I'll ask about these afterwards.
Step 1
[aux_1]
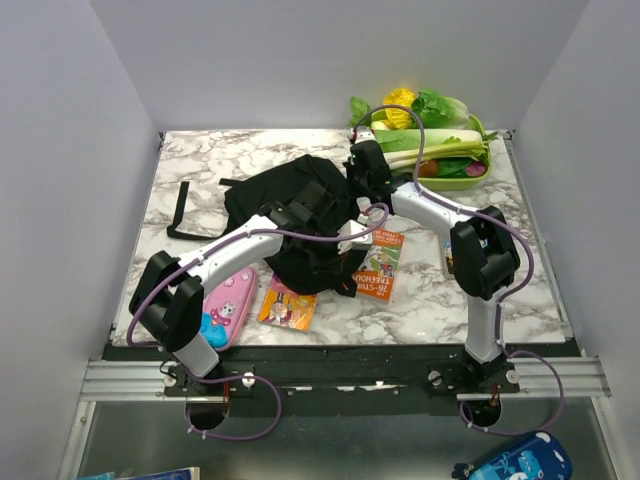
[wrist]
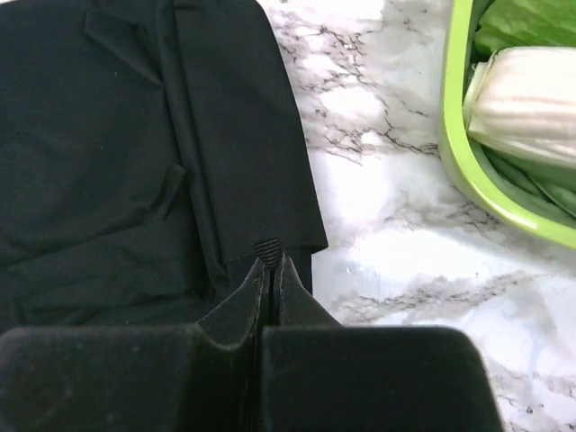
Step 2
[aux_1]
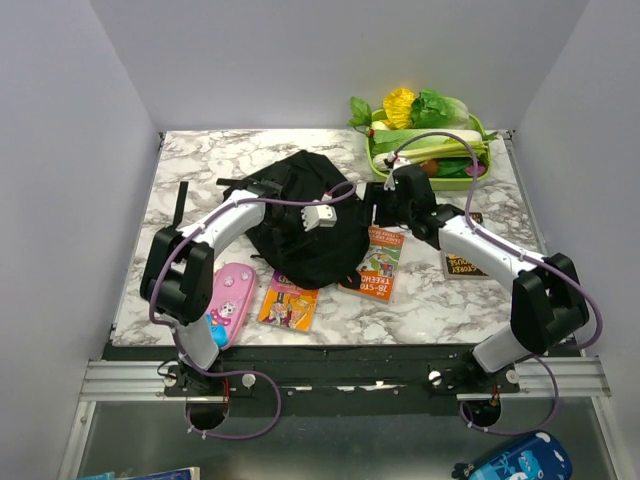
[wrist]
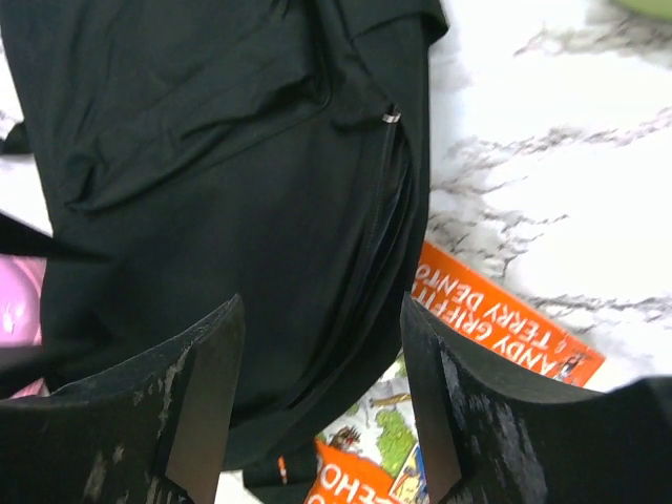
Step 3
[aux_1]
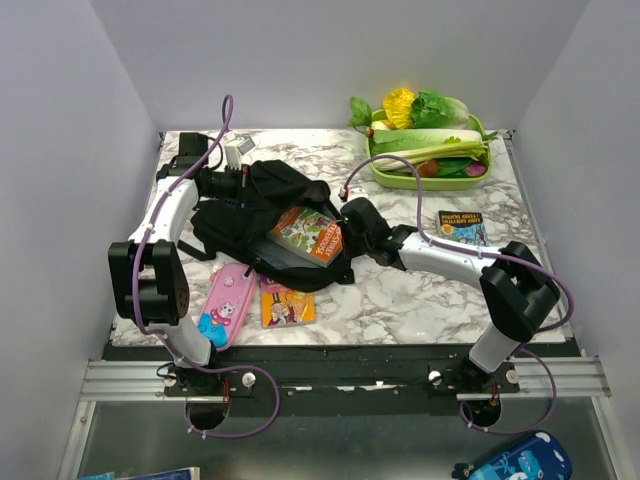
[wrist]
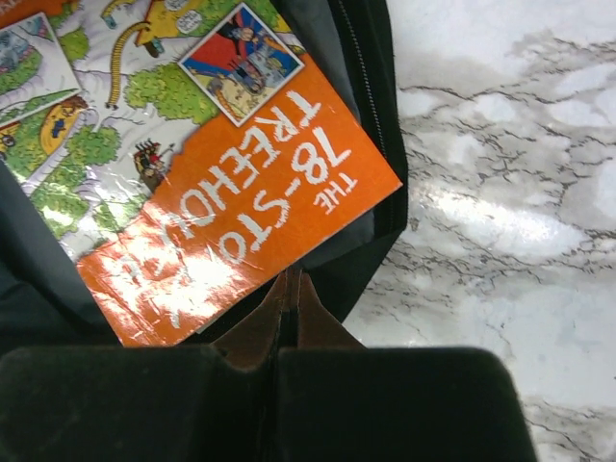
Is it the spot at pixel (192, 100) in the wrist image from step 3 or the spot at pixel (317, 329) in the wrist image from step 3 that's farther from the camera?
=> spot at pixel (192, 100) in the wrist image from step 3
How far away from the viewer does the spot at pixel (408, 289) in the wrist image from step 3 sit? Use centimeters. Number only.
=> 20.7
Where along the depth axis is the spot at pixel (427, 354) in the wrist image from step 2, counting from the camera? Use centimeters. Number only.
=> 10.4
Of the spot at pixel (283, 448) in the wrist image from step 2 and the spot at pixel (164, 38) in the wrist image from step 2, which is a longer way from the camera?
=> spot at pixel (164, 38) in the wrist image from step 2
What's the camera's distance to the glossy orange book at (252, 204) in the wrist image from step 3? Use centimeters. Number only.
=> 15.2
